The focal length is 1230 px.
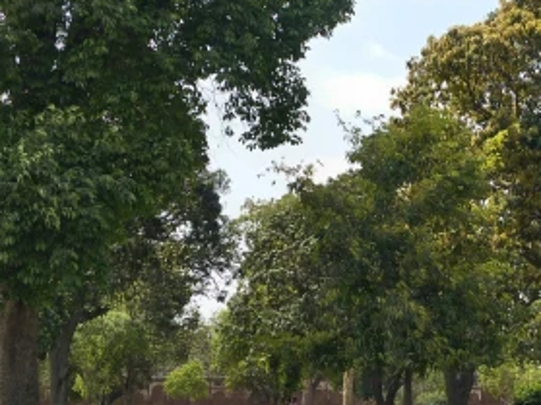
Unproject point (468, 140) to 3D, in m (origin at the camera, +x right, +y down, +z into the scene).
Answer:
(4.37, -1.37, 26.91)

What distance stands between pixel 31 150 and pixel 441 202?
9363 mm

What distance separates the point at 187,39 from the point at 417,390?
5254cm

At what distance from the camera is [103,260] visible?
19.7m

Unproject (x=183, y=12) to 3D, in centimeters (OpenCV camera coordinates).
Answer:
(-141, -309, 2007)

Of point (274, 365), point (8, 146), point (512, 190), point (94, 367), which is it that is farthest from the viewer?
point (94, 367)

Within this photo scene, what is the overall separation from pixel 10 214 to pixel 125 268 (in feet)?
48.7

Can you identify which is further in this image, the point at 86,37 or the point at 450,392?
the point at 450,392

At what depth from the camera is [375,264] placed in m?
24.0

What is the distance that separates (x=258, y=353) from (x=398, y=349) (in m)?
16.9

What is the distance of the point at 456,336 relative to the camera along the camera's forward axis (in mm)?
24684

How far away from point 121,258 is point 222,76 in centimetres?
1161

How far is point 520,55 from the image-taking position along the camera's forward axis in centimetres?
2973

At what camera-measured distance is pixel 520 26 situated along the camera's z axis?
2960 centimetres

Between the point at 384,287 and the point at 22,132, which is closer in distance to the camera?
the point at 22,132

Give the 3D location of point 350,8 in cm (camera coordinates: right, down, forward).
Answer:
(156, -381, 2399)

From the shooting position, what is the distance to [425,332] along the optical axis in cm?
2407

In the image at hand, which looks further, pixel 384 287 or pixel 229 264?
pixel 229 264

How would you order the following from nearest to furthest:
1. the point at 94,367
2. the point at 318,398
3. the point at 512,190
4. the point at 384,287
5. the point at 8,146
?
the point at 8,146, the point at 384,287, the point at 512,190, the point at 94,367, the point at 318,398

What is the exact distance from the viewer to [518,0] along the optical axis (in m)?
31.0

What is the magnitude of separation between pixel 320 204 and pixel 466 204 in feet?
10.6

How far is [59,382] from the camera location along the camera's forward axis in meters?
41.2

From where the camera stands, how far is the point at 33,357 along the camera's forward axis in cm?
2273
